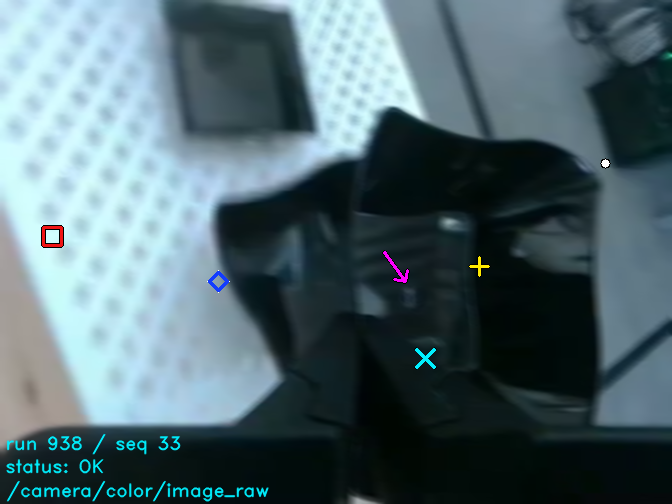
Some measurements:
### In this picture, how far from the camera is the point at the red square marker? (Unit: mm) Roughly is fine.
approximately 156 mm

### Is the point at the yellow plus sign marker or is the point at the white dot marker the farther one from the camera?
the point at the white dot marker

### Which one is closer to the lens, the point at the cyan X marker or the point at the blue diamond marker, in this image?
the point at the cyan X marker

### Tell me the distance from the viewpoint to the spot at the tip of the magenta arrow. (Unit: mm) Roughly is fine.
approximately 127 mm

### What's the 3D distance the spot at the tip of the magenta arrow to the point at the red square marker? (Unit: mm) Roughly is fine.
approximately 124 mm

